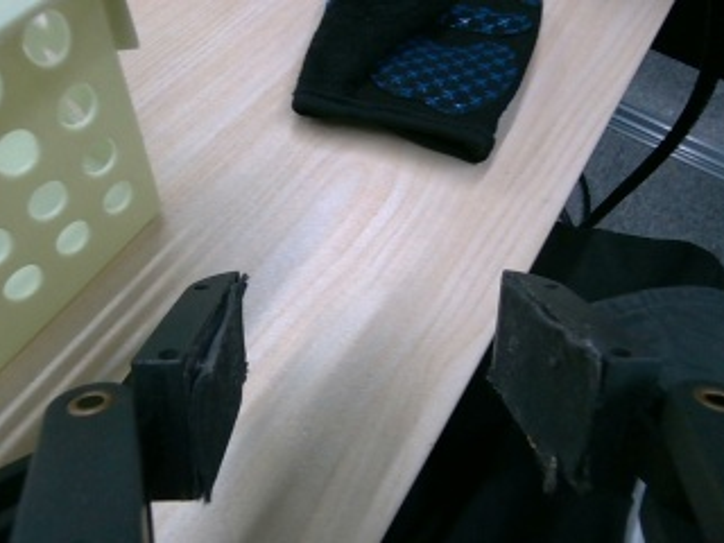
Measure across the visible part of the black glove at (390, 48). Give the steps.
True size ≈ 7.4 cm
Endpoints: (319, 29), (517, 84)
Size in pixels = √((517 - 319)² + (84 - 29)²) = 205 px
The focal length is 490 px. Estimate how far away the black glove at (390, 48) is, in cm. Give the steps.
Distance from the camera = focal length × true size / size in pixels = 490 × 7.4 / 205 = 17.7 cm
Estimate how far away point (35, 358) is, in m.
0.126
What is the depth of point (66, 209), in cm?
11.0
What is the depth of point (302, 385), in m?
0.128
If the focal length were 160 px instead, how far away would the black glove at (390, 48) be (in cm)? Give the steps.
Distance from the camera = focal length × true size / size in pixels = 160 × 7.4 / 205 = 5.8 cm
